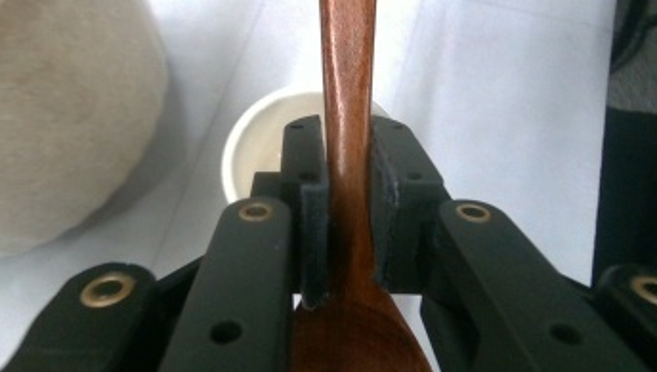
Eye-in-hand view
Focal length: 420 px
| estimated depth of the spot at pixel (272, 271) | 7 cm. |
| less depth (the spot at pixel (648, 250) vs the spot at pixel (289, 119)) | The spot at pixel (289, 119). |
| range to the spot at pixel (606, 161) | 34 cm. |
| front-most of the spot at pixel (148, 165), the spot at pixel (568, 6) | The spot at pixel (148, 165). |
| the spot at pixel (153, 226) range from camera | 20 cm. |
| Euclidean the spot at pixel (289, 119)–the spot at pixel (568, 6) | 20 cm. |
